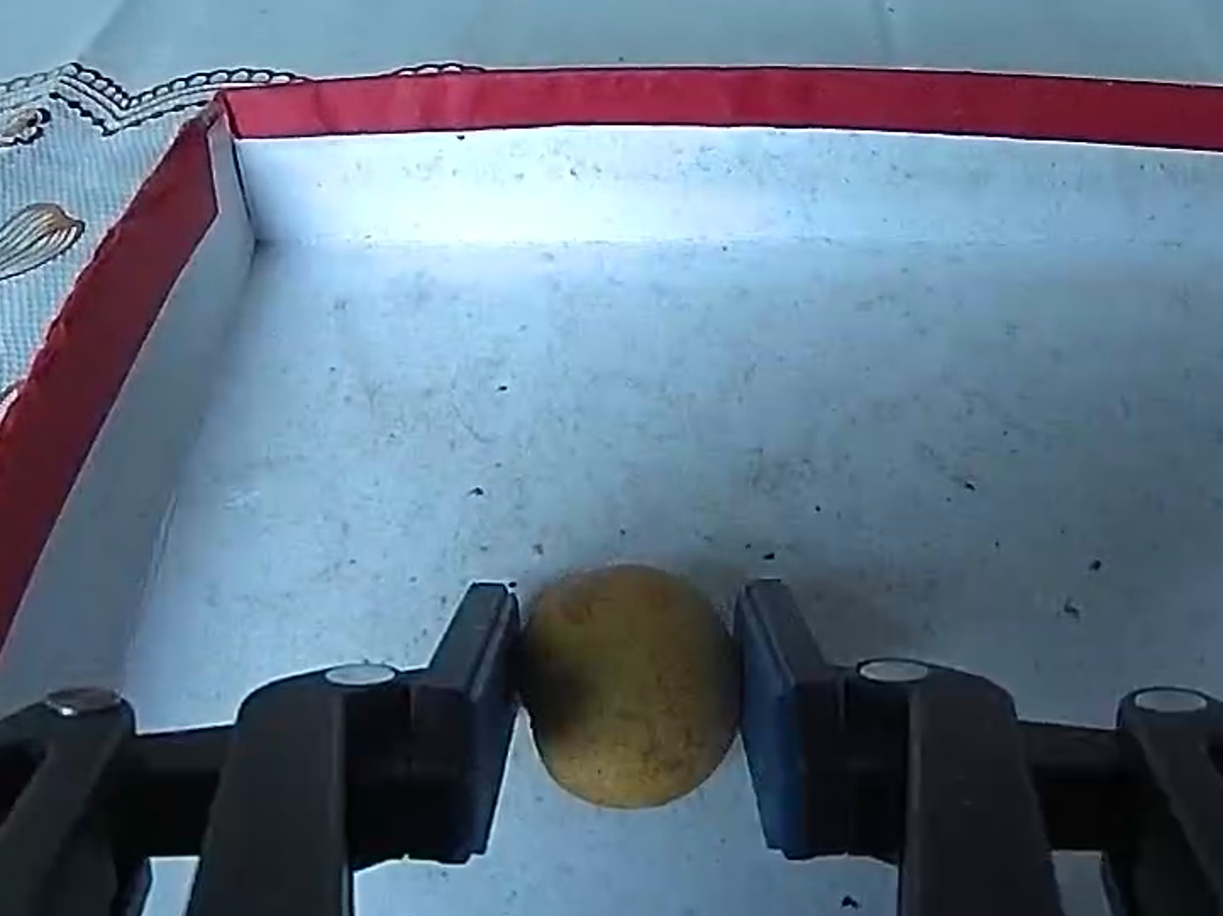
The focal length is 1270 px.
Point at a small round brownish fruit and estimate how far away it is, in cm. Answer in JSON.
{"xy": [624, 664], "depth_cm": 14.1}
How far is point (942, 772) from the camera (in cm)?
8.5
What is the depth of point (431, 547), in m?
0.186
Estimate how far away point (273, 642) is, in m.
0.173
